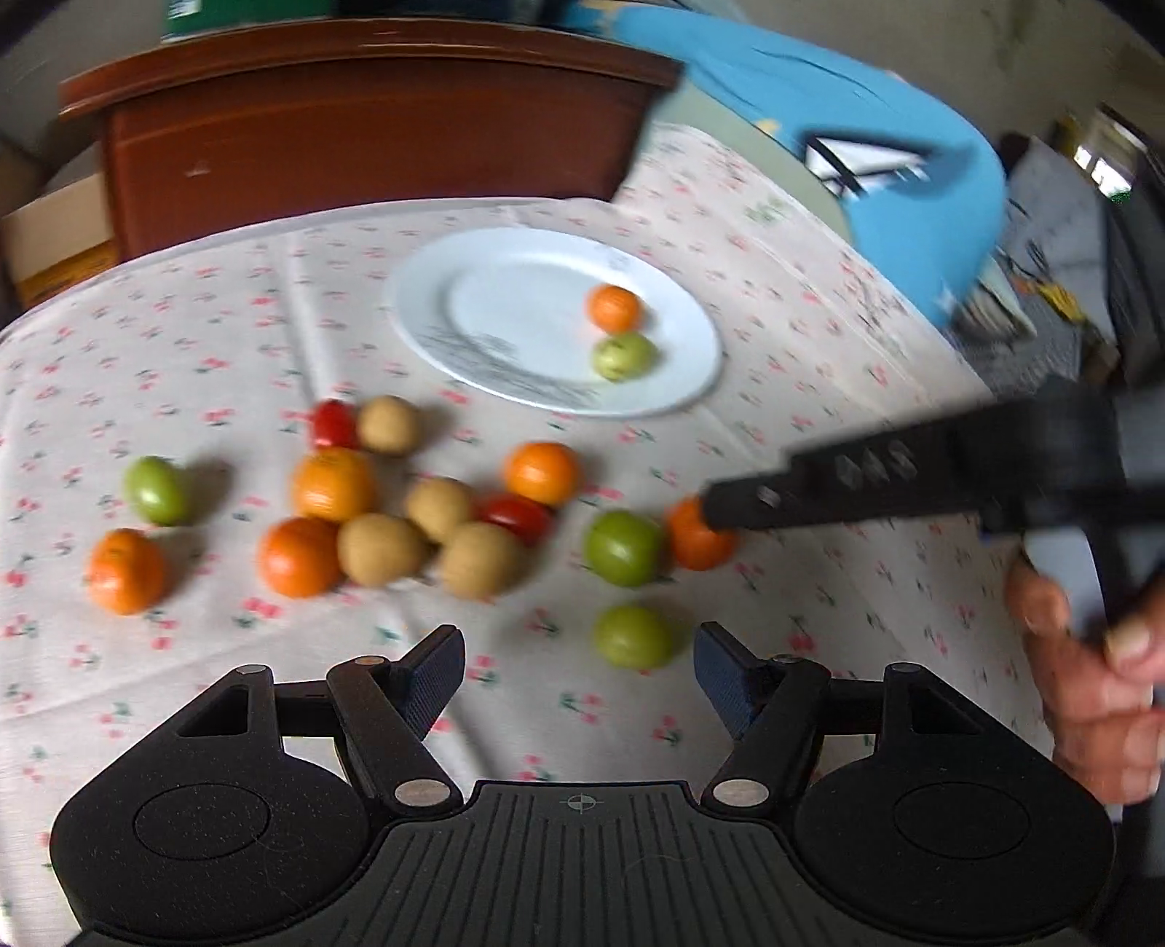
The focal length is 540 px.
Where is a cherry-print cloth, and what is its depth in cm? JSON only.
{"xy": [200, 353], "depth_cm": 24.0}
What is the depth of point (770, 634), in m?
0.216
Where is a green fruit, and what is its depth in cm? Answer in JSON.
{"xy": [625, 544], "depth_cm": 20.2}
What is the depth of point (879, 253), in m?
0.309
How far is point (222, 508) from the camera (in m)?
0.191
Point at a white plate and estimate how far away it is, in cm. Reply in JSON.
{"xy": [491, 307], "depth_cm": 31.3}
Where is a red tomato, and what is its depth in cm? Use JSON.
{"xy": [507, 511], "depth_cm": 21.0}
